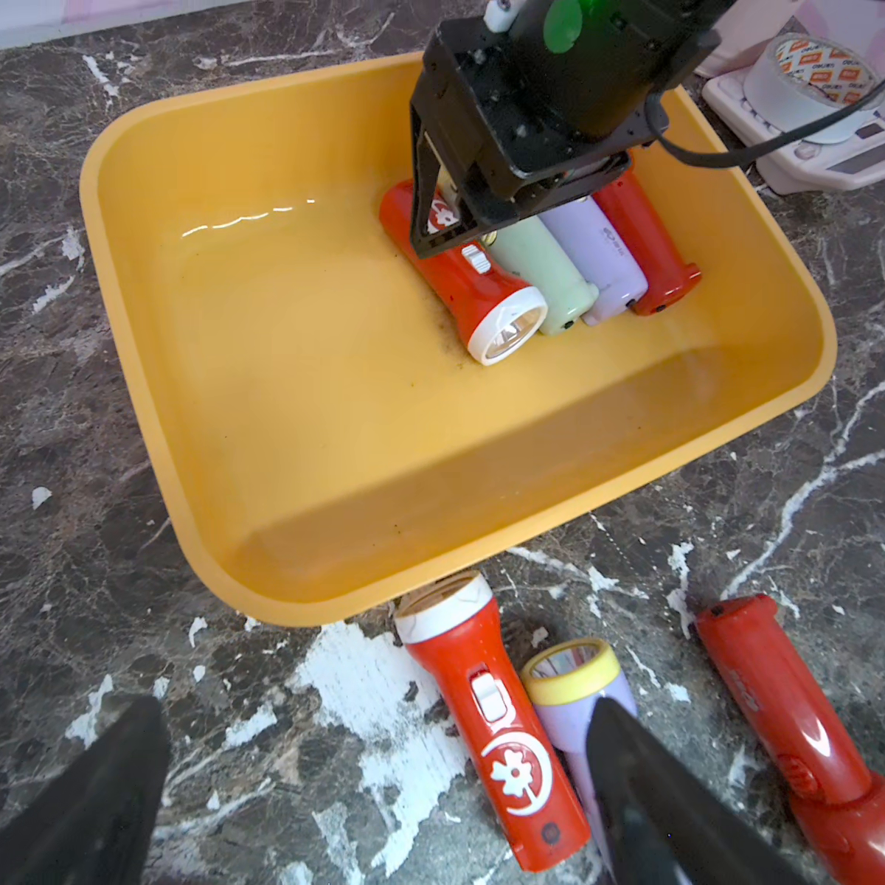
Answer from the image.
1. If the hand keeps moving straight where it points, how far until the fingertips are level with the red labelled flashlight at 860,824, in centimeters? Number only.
6.4
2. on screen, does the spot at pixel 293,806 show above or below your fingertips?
below
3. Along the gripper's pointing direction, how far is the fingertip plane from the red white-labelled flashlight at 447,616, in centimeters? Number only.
9.7
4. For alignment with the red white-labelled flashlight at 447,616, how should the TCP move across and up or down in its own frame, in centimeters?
right by 3.0 / down by 7.3
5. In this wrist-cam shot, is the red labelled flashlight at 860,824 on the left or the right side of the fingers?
right
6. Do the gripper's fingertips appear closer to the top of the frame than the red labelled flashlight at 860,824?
yes
